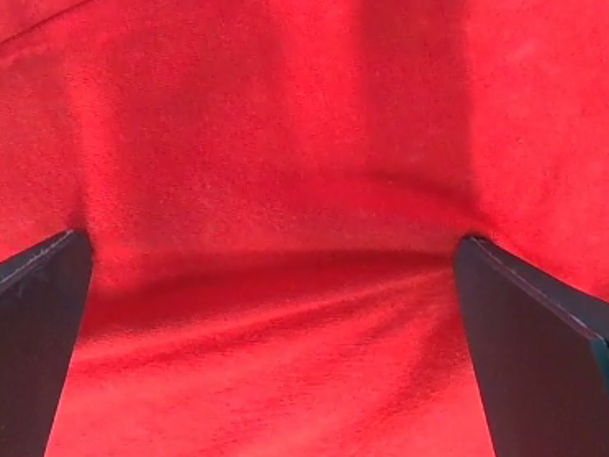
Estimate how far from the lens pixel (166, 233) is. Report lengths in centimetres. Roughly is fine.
14 cm.

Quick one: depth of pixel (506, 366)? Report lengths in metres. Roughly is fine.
0.12 m.

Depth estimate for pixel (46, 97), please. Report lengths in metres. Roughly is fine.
0.13 m.

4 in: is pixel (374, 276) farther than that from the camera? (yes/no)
Yes.

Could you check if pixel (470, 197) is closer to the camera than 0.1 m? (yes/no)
No.

